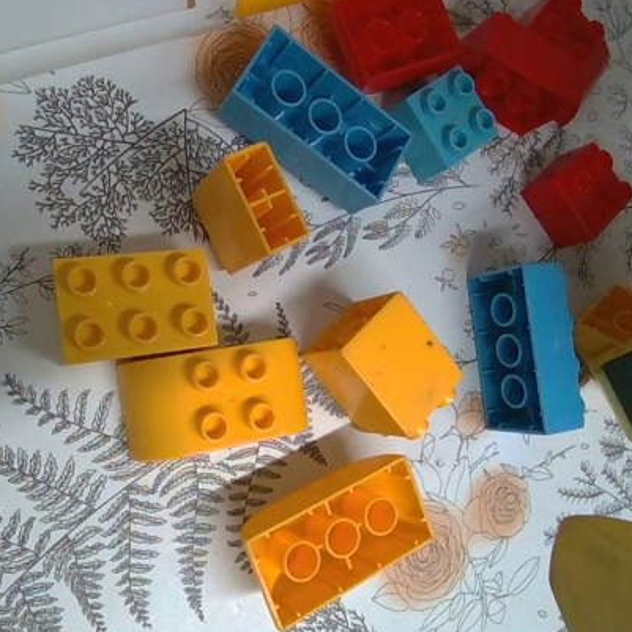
If the red square brick at pixel <394, 32> were slid left in the camera's view with the gripper held still, would the two get closer?
1: no
2: yes
Answer: 2
If you sort the long blue brick at pixel <322, 117> and the four-stud orange brick at pixel <208, 397> by negative x ascending, which is at index 0, the long blue brick at pixel <322, 117> or the four-stud orange brick at pixel <208, 397>?
1: the four-stud orange brick
2: the long blue brick
Answer: 2
Which border of the frame, right or left, lies nearest the six-stud orange brick at pixel <133, 303>?
1: left
2: right
Answer: 1
Which is nearer to bumping into the top border of the picture: the red square brick at pixel <394, 32> or the six-stud orange brick at pixel <133, 303>?
1: the red square brick
2: the six-stud orange brick
Answer: 1
Looking from the camera, where would a wedge on the red square brick at pixel <394, 32> stop it from drifting sideways into the six-stud orange brick at pixel <133, 303>, left or right?
1: left
2: right
Answer: 1
Which way, left or right, should the four-stud orange brick at pixel <208, 397> be pushed, as seen from the camera, to bring it to the middle of the picture?
1: right
2: left
Answer: 1
